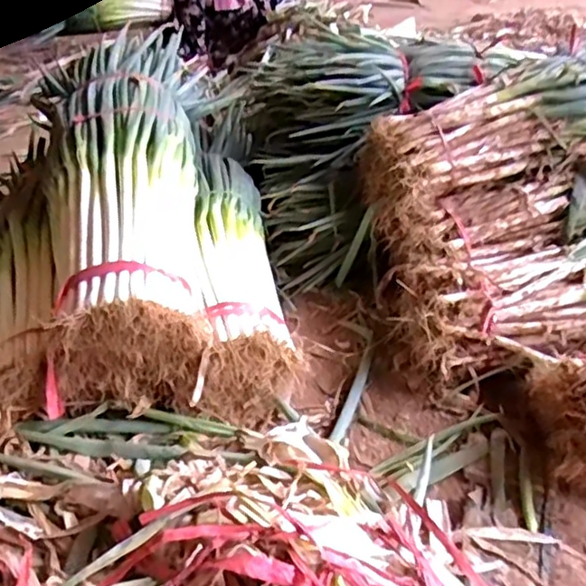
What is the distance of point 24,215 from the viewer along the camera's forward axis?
4.291 ft

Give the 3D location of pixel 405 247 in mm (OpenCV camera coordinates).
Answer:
(227, -92, 1272)

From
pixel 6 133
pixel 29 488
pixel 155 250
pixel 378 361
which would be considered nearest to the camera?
pixel 29 488

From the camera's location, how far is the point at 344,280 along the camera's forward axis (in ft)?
4.597

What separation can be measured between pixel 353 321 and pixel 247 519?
25.21 inches

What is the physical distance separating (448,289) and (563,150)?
1.481 ft

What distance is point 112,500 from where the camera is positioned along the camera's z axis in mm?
871

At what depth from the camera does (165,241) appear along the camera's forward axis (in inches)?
43.85

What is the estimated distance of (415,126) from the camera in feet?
4.291

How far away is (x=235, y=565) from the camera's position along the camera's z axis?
66.7cm

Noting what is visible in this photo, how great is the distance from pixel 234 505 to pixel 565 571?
0.469 m

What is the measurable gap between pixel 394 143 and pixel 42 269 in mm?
742

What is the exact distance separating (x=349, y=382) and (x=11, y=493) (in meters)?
0.588

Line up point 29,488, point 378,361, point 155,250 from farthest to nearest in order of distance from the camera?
point 378,361 > point 155,250 > point 29,488

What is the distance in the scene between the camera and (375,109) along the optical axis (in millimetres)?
1476

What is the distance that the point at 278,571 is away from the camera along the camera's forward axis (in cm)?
66.4

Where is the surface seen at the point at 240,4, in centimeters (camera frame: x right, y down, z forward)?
(-22.8, -124.3, 271.5)

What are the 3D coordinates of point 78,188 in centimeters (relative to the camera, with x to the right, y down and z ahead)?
(-38.6, -18.8, 112.7)

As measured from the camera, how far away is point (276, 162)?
149.6 centimetres

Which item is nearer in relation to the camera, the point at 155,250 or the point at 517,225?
the point at 155,250

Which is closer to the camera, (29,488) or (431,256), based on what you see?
(29,488)

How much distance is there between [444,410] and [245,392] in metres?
0.352

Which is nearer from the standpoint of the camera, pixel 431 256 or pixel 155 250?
pixel 155 250
